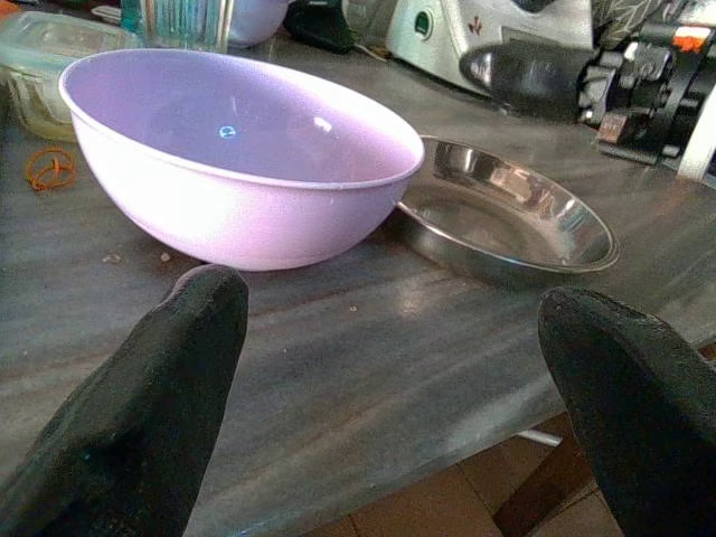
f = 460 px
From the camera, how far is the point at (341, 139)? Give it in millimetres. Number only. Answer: 252
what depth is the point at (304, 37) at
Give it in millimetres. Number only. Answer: 618
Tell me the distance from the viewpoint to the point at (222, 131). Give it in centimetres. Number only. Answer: 24
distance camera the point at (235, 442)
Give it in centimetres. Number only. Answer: 14
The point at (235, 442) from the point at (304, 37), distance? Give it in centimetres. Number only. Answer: 61
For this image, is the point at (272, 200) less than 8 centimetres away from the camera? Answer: No.
